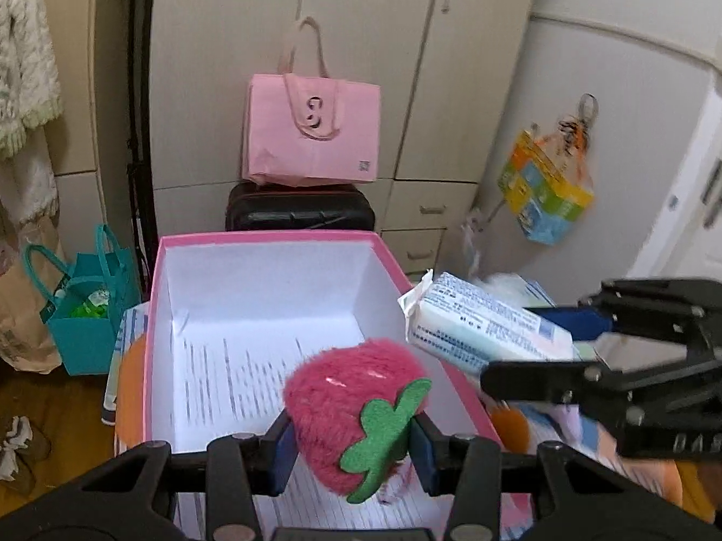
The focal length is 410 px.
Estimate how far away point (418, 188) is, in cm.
124.7
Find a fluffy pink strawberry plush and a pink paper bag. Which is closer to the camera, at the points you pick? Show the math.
Fluffy pink strawberry plush: at (328, 391), depth ≈ 14.6 cm
Pink paper bag: at (307, 130), depth ≈ 87.0 cm
Depths: 14.6 < 87.0
Answer: fluffy pink strawberry plush
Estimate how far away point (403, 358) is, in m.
0.156
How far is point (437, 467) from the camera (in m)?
0.107
